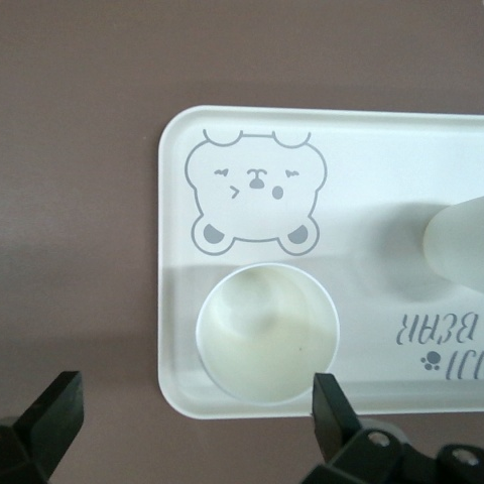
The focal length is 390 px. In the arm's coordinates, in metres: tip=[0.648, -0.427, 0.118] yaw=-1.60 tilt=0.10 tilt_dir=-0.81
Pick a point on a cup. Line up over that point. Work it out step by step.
Cup: at (268, 334)
Going straight down, the gripper lands at: (196, 330)
Offset right in the picture ≈ 0.053 m
Offset up in the picture ≈ -0.005 m
Picture right, in the arm's axes = (cos(yaw), sin(yaw)) = (cos(-1.60), sin(-1.60)) = (-0.029, -1.000)
Picture up, in the arm's axes = (-sin(yaw), cos(yaw)) = (1.000, -0.029)
Move = offset right × picture right + offset up × picture up = 0.053 × (-0.029, -1.000) + (-0.005) × (1.000, -0.029) = (-0.007, -0.053) m
Goal = tip + move = (0.648, -0.427) + (-0.007, -0.053) = (0.641, -0.480) m
Distance to move = √((-0.007)² + (-0.053)²) = 0.053 m
Lined up already (within 0.02 m)? 0.053 ≥ 0.02, so no
